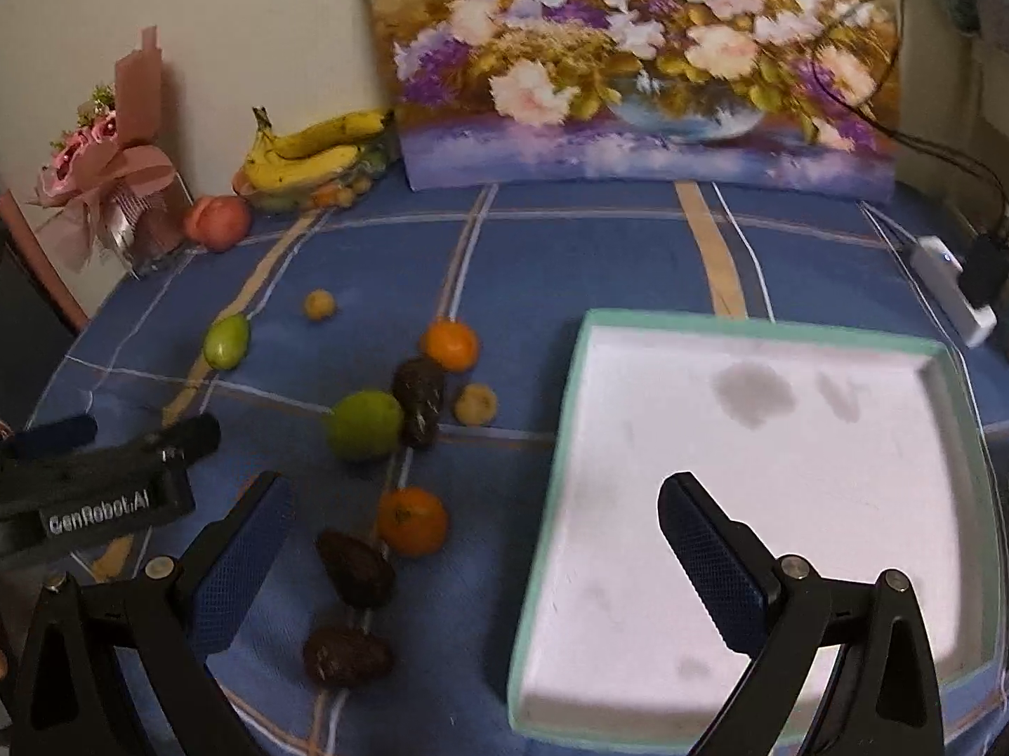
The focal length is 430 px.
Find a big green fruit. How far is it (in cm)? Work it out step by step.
Pixel: (364, 425)
Edge pixels: (364, 390), (364, 461)
Size in pixels = 461 - 390 = 71 px
Actual size ≈ 4.1 cm
Distance = focal length · actual size / size in pixels = 430 · 4.1 / 71 = 24.8 cm
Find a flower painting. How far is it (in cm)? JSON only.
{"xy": [566, 22], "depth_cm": 31.6}
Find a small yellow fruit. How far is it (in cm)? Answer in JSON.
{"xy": [317, 304], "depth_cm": 34.3}
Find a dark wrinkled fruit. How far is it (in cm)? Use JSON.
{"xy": [360, 574], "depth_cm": 18.7}
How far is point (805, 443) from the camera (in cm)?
19.6
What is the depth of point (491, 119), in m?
0.400
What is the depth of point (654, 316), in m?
0.247
